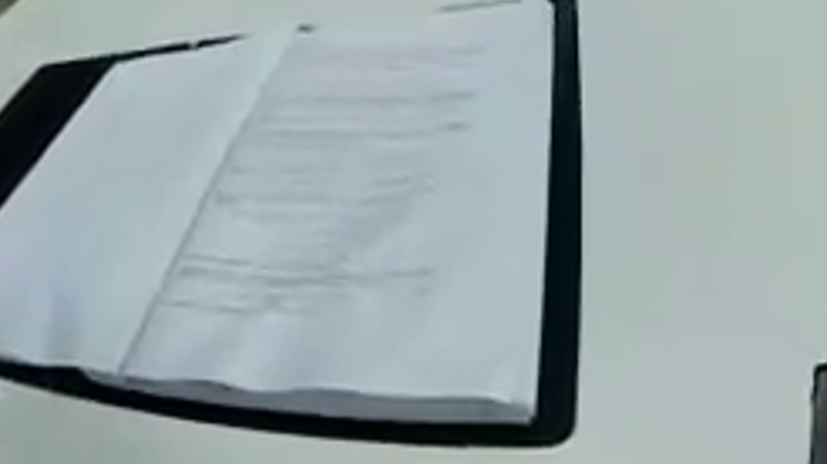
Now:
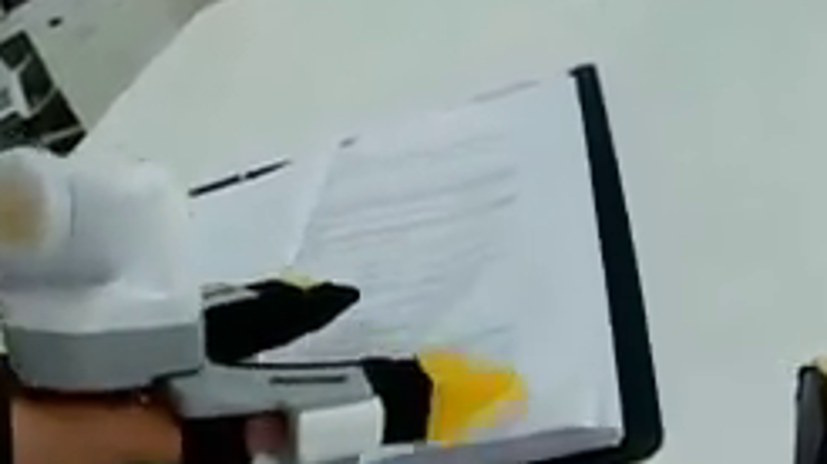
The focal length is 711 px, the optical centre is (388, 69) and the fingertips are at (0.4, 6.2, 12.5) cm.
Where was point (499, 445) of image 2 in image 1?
[402, 401]
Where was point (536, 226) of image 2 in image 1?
[484, 161]
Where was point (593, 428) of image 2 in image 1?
[502, 402]
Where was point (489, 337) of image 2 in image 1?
[411, 278]
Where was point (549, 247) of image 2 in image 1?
[493, 187]
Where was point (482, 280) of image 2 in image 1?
[417, 212]
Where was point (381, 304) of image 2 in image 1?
[308, 216]
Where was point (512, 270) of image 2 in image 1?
[450, 206]
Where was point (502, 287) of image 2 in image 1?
[436, 224]
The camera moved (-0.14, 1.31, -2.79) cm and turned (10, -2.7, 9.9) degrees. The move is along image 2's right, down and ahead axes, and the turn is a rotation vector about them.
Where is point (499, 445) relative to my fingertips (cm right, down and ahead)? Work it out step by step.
Same point in image 1: (402, 401)
Lens distortion: too large to triangulate
Estimated depth ≈ 25.1 cm
Right of the camera ≈ 4.4 cm
Down from the camera ≈ 14.9 cm
From the fingertips = (right, down, depth) - fingertips = (4.4, 14.9, 25.1) - (0.4, 6.2, 12.5) = (4.0, 8.7, 12.6) cm
If I closed now, would that point be between the fingertips? no
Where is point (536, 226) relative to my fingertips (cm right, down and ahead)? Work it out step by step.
Same point in image 1: (484, 161)
Lens distortion: too large to triangulate
Estimated depth ≈ 36.3 cm
Right of the camera ≈ 7.8 cm
Down from the camera ≈ 8.3 cm
From the fingertips = (right, down, depth) - fingertips = (7.8, 8.3, 36.3) - (0.4, 6.2, 12.5) = (7.4, 2.1, 23.8) cm
If I closed now, would that point be between the fingertips? no
